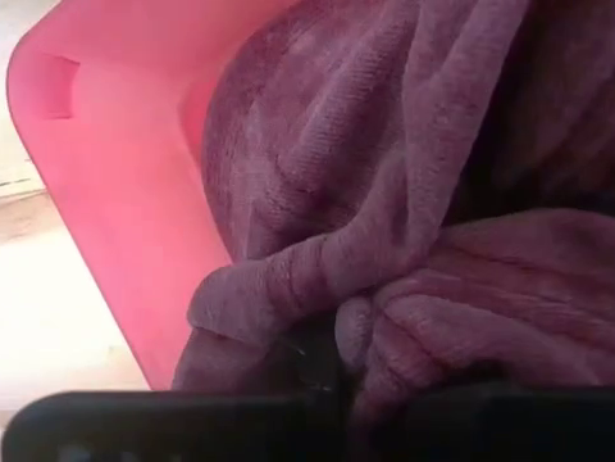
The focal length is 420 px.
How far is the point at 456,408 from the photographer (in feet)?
0.16

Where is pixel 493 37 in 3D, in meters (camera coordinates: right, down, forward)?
(0.029, -0.030, 0.065)

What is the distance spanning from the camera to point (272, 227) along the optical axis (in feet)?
0.29

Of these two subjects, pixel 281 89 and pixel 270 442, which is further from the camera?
pixel 281 89

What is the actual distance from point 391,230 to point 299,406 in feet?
0.14

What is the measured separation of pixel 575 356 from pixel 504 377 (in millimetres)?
13

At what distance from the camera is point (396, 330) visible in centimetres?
6.9

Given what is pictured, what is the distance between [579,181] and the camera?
0.09 metres

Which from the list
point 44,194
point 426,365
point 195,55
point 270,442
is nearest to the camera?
point 270,442

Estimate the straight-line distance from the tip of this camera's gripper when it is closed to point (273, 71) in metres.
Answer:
0.07

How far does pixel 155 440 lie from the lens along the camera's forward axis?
0.116 ft

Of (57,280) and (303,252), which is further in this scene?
(57,280)

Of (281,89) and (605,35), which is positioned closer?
(605,35)

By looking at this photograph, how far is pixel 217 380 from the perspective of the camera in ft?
0.27

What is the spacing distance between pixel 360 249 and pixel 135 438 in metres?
0.05

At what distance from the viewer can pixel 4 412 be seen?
0.27 meters

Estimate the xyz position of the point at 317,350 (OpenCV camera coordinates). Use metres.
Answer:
(0.002, 0.020, 0.070)

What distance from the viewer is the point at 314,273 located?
7.6 cm

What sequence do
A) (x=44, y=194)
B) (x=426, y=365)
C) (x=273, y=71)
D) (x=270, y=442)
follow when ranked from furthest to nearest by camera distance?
1. (x=44, y=194)
2. (x=273, y=71)
3. (x=426, y=365)
4. (x=270, y=442)

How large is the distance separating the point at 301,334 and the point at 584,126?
0.225ft

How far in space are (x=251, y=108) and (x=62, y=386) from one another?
228 millimetres

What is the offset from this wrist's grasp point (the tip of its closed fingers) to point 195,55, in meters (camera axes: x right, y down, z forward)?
(-0.055, -0.090, 0.058)

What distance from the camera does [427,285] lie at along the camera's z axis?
0.07 m

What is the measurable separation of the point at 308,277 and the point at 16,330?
9.97 inches

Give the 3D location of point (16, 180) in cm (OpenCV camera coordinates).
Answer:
(-15.7, -2.7, 22.1)

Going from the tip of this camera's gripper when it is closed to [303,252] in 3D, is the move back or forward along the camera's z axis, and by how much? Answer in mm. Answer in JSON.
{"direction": "back", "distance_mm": 31}

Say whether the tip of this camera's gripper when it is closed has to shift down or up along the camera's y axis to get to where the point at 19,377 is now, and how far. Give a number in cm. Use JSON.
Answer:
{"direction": "down", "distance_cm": 7.4}
